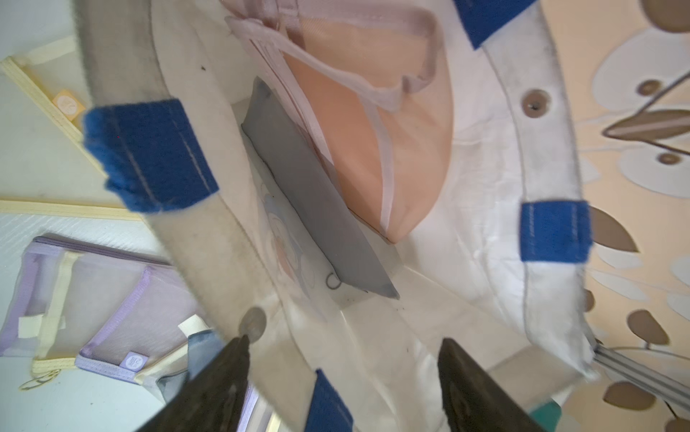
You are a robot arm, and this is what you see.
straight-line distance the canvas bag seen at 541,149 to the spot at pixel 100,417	507 millimeters
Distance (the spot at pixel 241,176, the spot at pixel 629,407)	895 millimeters
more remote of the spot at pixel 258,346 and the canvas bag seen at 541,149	the canvas bag seen at 541,149
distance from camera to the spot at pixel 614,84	263 millimeters
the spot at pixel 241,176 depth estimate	123 millimeters
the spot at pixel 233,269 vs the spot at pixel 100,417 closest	the spot at pixel 233,269
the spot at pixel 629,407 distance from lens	530 millimeters
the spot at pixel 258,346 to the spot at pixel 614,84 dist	413 millimeters
